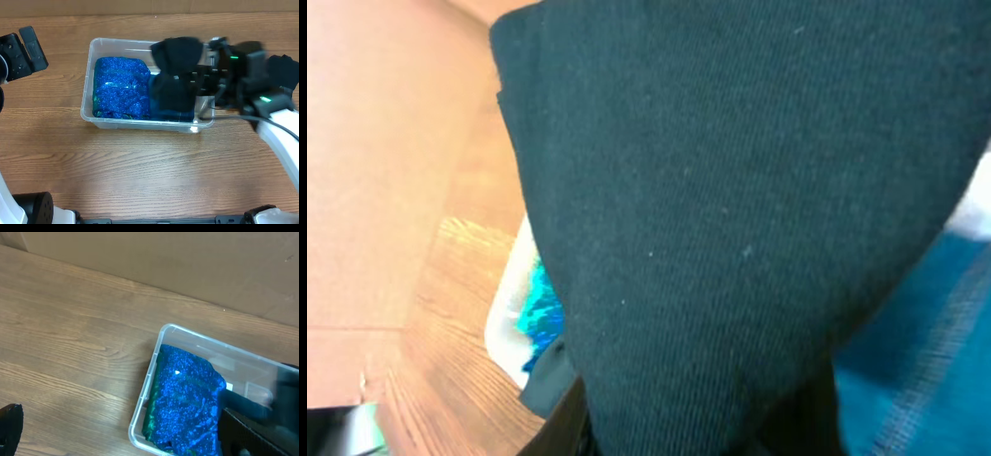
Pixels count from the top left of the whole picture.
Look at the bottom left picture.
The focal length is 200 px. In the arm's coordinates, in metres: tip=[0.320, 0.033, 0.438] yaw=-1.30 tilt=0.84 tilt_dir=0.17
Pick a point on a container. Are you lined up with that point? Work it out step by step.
Container: at (143, 401)
Spot straight below the gripper: (98, 423)
Error right in the image ≈ 0.095 m
Error up in the image ≈ 0.046 m
Image right, in the arm's axes = (cos(yaw), sin(yaw)) = (cos(-1.30), sin(-1.30)) = (0.267, -0.964)
Image up, in the arm's axes = (-sin(yaw), cos(yaw)) = (0.964, 0.267)
Move = error right × image right + error up × image up = 0.095 × (0.267, -0.964) + 0.046 × (0.964, 0.267) = (0.070, -0.079) m
Goal = tip + move = (0.320, 0.033) + (0.070, -0.079) = (0.390, -0.046) m
Distance to move = √(0.070² + (-0.079)²) = 0.106 m
Lined up (within 0.02 m)? 0.106 ≥ 0.02, so no
